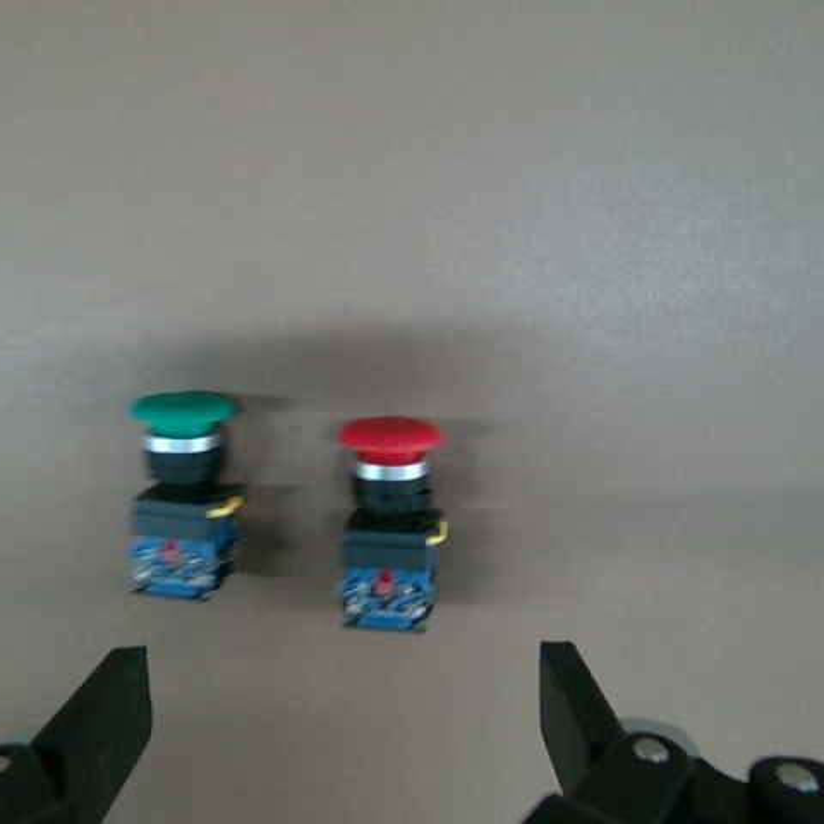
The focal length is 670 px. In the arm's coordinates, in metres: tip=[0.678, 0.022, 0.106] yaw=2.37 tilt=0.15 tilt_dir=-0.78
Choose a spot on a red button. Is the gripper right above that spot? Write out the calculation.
Red button: at (388, 524)
Spot straight below the gripper: (392, 545)
Gap right in the picture ≈ -0.002 m
Gap up in the picture ≈ 0.006 m
Picture right, in the arm's axes = (cos(yaw), sin(yaw)) = (cos(2.37), sin(2.37)) = (-0.717, 0.697)
Picture up, in the arm's axes = (-sin(yaw), cos(yaw)) = (-0.697, -0.717)
Move = gap right · picture right + gap up · picture up = -0.002 · (-0.717, 0.697) + 0.006 · (-0.697, -0.717) = (-0.003, -0.006) m
Goal = tip + move = (0.678, 0.022) + (-0.003, -0.006) = (0.675, 0.016) m
Length of the move = √((-0.003)² + (-0.006)²) = 0.007 m
Lined up (within 0.02 m)? 0.007 < 0.02, so yes
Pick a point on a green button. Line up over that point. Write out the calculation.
Green button: at (184, 495)
Spot straight below the gripper: (392, 545)
Gap right in the picture ≈ -0.085 m
Gap up in the picture ≈ 0.016 m
Picture right, in the arm's axes = (cos(yaw), sin(yaw)) = (cos(2.37), sin(2.37)) = (-0.717, 0.697)
Picture up, in the arm's axes = (-sin(yaw), cos(yaw)) = (-0.697, -0.717)
Move = gap right · picture right + gap up · picture up = -0.085 · (-0.717, 0.697) + 0.016 · (-0.697, -0.717) = (0.050, -0.071) m
Goal = tip + move = (0.678, 0.022) + (0.050, -0.071) = (0.728, -0.049) m
Length of the move = √(0.050² + (-0.071)²) = 0.087 m
Already lined up (within 0.02 m)? 0.087 ≥ 0.02, so no
